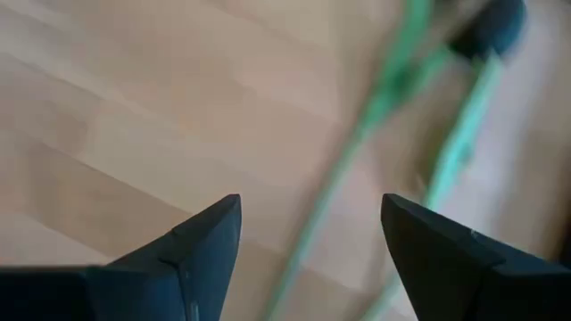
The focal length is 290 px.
Input: What's the left-right separation from the fingertips to the near-black bud at (497, 21)?
(A) 13 cm to the right
(B) 13 cm to the left
Output: A
Input: vertical offset of the near-black bud at (497, 21) from the tool axis in the gripper's frame?
(A) 7 cm down
(B) 7 cm up
Output: B
Input: Checking: how far is the near-black bud at (497, 21) from my camera right now?
(A) 4 cm
(B) 19 cm
(C) 2 cm
(D) 9 cm
Output: B
